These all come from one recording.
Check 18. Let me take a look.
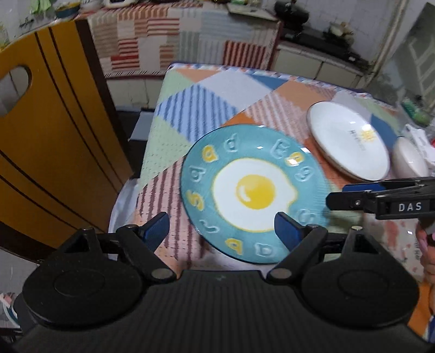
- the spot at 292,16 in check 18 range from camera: 99.6 cm.
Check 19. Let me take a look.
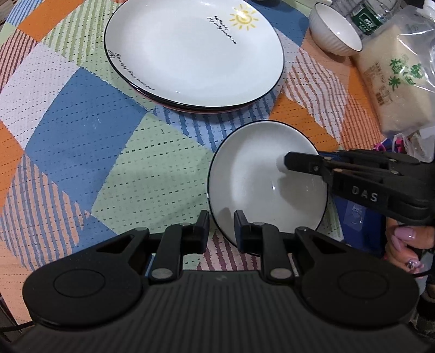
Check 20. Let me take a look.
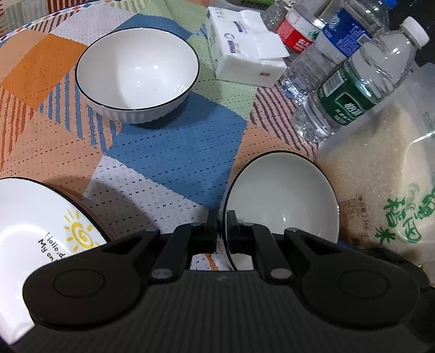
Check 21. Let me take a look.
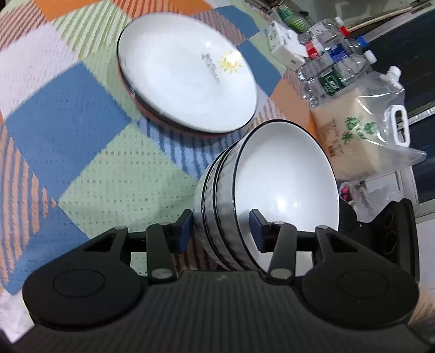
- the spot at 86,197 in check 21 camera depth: 16.4 cm.
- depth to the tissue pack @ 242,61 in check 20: 22.6 cm.
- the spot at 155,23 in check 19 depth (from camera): 18.9 cm.
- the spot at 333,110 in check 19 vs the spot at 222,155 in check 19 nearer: The spot at 222,155 in check 19.
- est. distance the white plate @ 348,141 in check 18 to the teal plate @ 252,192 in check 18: 25.3 cm.
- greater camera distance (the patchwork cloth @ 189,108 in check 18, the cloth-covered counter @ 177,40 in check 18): The cloth-covered counter.
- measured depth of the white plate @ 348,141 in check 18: 35.5 cm.
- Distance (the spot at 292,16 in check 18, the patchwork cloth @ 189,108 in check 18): 122.3 cm.
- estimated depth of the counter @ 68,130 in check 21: 16.7 cm.
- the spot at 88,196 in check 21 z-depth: 16.6 cm.
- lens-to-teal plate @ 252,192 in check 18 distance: 26.3 cm.
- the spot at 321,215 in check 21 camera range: 16.3 cm.
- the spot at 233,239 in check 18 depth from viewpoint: 21.8 cm.
